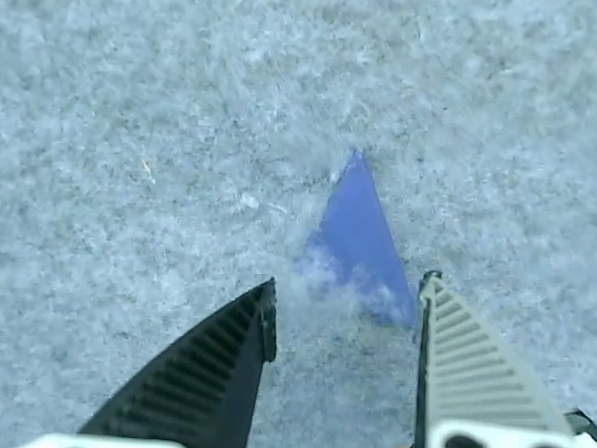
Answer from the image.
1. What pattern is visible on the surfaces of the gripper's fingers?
Parallel ridges
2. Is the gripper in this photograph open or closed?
The gripper is open, with a clear gap between its two fingers.
3. How much distance separates the camera from the point at (491, 416) (m)?
0.080 metres.
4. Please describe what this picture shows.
The picture shows a flat blue triangular piece, partly covered by pale fuzz, on a mottled grey, fibrous surface, with two ridged gripper fingers extending from the lower edge.
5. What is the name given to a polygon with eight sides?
An octagon
6. What's the depth to the blue triangle at (356, 233) (m)?
0.154 metres.
